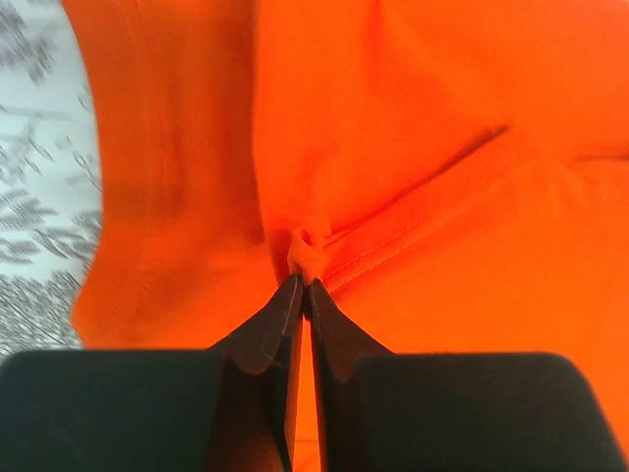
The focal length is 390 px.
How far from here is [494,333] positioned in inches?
9.97

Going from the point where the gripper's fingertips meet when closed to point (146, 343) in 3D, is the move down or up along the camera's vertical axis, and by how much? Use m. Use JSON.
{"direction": "down", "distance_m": 0.036}

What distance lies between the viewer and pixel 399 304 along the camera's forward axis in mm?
229

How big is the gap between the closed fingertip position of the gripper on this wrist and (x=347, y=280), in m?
0.065

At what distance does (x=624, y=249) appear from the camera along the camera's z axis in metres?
0.245

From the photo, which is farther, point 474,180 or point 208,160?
point 474,180

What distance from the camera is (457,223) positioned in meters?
0.213

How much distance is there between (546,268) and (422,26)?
0.546 ft

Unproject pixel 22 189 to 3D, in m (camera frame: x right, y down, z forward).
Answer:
(-0.127, -0.022, 0.170)

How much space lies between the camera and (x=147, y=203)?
17.9 centimetres

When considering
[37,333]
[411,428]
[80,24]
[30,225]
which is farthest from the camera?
[37,333]

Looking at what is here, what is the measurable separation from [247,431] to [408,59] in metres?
0.175

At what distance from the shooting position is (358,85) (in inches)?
6.97

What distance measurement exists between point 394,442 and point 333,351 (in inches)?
1.93

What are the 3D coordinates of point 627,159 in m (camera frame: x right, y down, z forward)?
(0.185, -0.046, 0.219)

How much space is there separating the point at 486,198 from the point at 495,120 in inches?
1.60

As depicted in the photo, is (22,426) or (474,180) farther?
(474,180)

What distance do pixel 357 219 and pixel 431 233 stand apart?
0.043 metres

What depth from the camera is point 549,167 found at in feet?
0.690

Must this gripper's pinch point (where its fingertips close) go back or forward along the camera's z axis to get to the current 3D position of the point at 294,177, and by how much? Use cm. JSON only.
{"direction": "forward", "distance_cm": 3.3}

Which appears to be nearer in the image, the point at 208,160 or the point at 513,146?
the point at 208,160

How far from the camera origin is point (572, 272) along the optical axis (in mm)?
245

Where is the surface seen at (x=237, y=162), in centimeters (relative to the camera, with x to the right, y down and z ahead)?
(-3.2, -3.6, 18.0)

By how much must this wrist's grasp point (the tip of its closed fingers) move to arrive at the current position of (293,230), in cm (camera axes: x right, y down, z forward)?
(-0.5, -2.2, 3.7)

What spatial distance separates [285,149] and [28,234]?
12.6cm

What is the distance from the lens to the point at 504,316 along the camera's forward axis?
0.249m

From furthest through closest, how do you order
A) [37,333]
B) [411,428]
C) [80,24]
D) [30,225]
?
[37,333]
[30,225]
[80,24]
[411,428]
